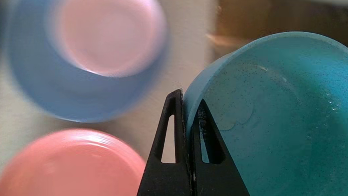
What's the z-distance of the grey-blue plate at x=45, y=88 from the camera? Report lengths in cm. Return JSON.

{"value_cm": 26.6}

Quick one: depth of the teal bowl at x=285, y=131? Report lengths in cm. Return JSON.

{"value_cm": 18.3}

Can you tell how far the pink plate at x=71, y=175 is from the camera? Report lengths in cm. Return JSON.

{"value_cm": 26.9}

How far does the pale countertop at x=188, y=44 lie from the point of view of this shot? Report lengths in cm. Return JSON.

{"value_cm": 31.0}

Along the viewing direction, how far away is the pale pink bowl at x=108, y=31? Report lengths in cm. Return JSON.

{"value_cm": 29.0}

Between the pink plate at x=71, y=175 and the pale countertop at x=188, y=44, how far is it? Report lengths in cm. Return JSON.

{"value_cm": 23.9}

The spot at x=14, y=103 closer than the spot at x=243, y=22? Return JSON.

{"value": true}

